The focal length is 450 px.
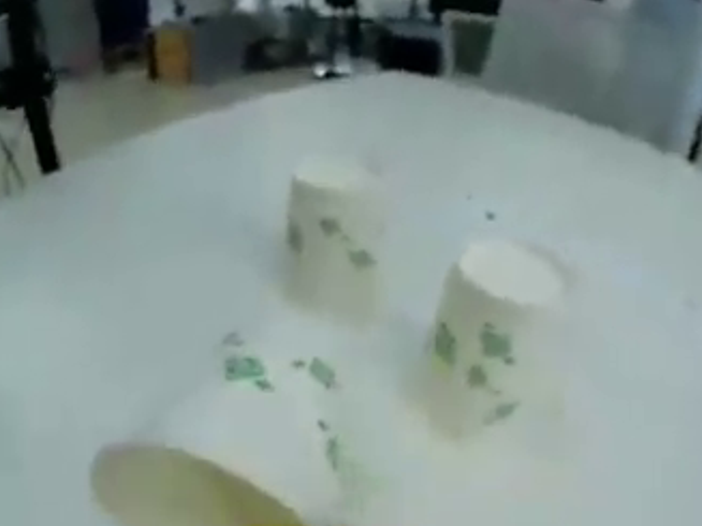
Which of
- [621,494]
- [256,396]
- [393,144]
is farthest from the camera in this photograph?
[393,144]

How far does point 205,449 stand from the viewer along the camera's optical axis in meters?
0.094

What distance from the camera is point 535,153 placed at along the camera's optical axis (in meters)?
0.586

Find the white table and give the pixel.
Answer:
(642, 451)

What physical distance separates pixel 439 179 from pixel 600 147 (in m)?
0.403

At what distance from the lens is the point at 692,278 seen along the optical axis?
34.9 cm

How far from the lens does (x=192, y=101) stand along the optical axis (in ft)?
13.129

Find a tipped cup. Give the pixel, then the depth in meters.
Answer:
(226,462), 0.093 meters

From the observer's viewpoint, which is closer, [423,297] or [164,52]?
[423,297]

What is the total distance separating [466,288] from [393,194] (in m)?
0.270

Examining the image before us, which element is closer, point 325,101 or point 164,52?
point 325,101

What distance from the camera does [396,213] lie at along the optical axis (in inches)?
15.82

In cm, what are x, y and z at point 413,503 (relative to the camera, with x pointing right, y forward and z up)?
(2.9, 17.7, -10.3)

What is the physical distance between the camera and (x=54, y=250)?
34.8cm

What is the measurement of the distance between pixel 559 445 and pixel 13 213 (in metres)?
0.565

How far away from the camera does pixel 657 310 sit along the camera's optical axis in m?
0.304

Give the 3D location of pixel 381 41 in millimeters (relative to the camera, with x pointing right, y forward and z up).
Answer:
(341, 4423, 2349)

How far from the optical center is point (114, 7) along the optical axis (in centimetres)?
431.4

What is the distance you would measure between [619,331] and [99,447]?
33.1 cm
